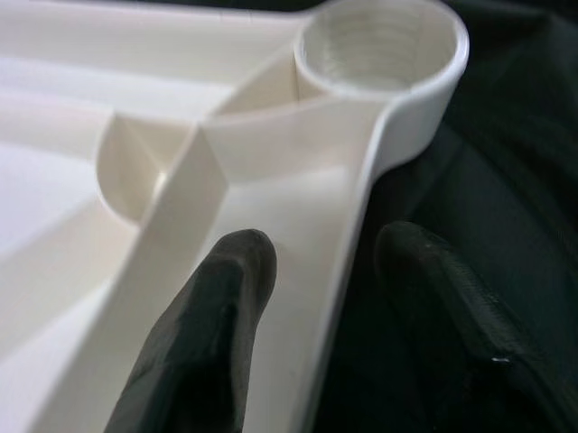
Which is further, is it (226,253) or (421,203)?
(421,203)

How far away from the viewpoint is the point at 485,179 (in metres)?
0.14

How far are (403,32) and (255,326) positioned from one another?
122 millimetres

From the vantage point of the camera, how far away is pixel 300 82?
124 mm

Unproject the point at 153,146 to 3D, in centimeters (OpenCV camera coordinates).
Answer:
(-5.2, -2.6, 13.6)

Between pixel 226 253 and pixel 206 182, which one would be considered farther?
pixel 206 182

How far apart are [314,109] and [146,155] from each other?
6.8 centimetres

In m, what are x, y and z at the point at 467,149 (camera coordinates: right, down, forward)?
(0.070, -0.027, 0.147)

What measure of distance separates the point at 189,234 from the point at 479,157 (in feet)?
0.38

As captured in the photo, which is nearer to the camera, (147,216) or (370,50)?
(147,216)

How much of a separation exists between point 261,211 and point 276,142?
1.07 inches

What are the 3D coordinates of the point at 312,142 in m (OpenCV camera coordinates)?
(0.007, -0.025, 0.126)

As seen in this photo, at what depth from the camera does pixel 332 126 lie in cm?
11.8

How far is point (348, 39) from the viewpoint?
0.14 metres

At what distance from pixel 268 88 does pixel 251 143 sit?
0.085ft

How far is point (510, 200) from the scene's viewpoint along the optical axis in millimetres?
132

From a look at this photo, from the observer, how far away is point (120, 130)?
0.416ft

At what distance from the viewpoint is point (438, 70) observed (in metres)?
0.13

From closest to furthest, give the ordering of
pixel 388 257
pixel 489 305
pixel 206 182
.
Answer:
pixel 489 305
pixel 388 257
pixel 206 182

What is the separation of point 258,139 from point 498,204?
0.290 ft

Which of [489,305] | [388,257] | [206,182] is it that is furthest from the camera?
[206,182]

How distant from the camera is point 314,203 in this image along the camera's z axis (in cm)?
13.4

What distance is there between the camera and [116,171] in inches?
4.92
